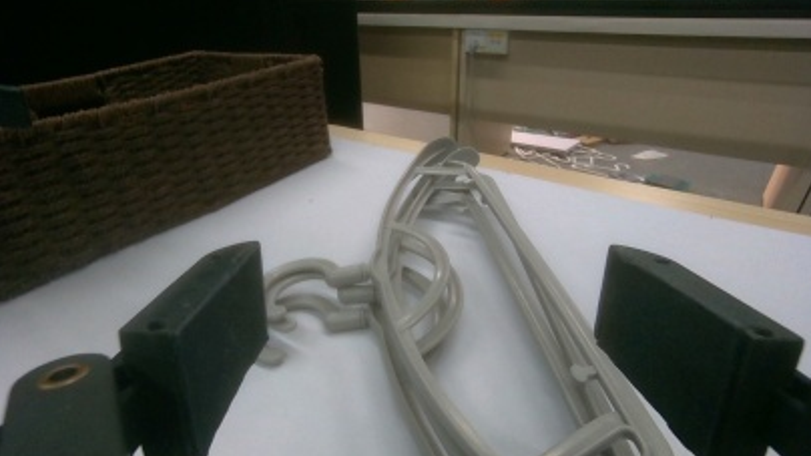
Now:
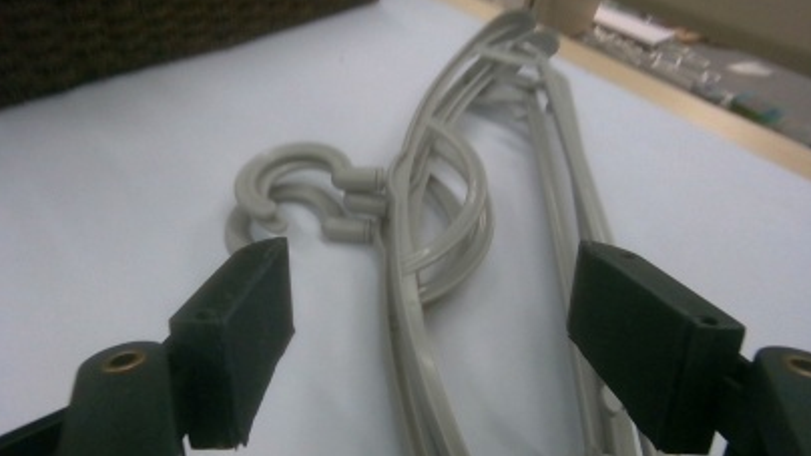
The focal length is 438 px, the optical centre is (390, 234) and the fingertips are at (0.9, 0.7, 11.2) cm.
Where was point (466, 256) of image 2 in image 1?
[446, 315]
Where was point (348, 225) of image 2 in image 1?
[346, 316]
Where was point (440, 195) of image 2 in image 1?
[414, 279]
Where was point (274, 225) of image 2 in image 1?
[284, 325]
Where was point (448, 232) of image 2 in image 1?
[426, 296]
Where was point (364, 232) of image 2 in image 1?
[360, 318]
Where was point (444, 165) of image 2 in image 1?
[413, 256]
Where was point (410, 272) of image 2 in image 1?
[405, 329]
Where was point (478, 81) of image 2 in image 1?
[424, 193]
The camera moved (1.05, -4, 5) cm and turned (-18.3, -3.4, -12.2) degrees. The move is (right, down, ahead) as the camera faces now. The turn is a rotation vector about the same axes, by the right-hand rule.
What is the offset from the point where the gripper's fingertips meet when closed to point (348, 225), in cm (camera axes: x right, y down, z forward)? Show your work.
Same point in image 1: (346, 316)
Lens distortion: small
With the camera's turn undone = (346, 316) rotated by (18.3, 3.4, 12.2) degrees = (371, 167)
Parallax in y = 167 - 225 = -58 px
Pixels from centre = 167 - 234 = -67 px
Depth = (focal length * move down - pixels from centre * move ahead) / parallax = (438 * (-4) - (-67) * 5) / (-58) = (-1752 - (-335)) / (-58) = -1417 / (-58) = 24.4 cm
Right of the camera = (x - centre x) * depth / focal length = (348 - 390) * 24.4 / 438 = -2.3 cm
Down from the camera = (y - centre y) * depth / focal length = (225 - 234) * 24.4 / 438 = -0.5 cm
From the fingertips = (right, down, depth) - fingertips = (-2.3, -0.5, 24.4) - (0.9, 0.7, 11.2) = (-3.2, -1.2, 13.2) cm
Between the fingers? no
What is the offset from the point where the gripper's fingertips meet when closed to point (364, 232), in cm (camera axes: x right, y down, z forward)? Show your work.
Same point in image 1: (360, 318)
Lens distortion: small
With the camera's turn undone = (360, 318) rotated by (18.3, 3.4, 12.2) degrees = (384, 172)
Parallax in y = 172 - 232 = -60 px
Pixels from centre = 172 - 234 = -62 px
Depth = (focal length * move down - pixels from centre * move ahead) / parallax = (438 * (-4) - (-62) * 5) / (-60) = (-1752 - (-310)) / (-60) = -1442 / (-60) = 24.0 cm
Right of the camera = (x - centre x) * depth / focal length = (364 - 390) * 24.0 / 438 = -1.4 cm
Down from the camera = (y - centre y) * depth / focal length = (232 - 234) * 24.0 / 438 = -0.1 cm
From the fingertips = (right, down, depth) - fingertips = (-1.4, -0.1, 24.0) - (0.9, 0.7, 11.2) = (-2.3, -0.8, 12.8) cm
Between the fingers? no
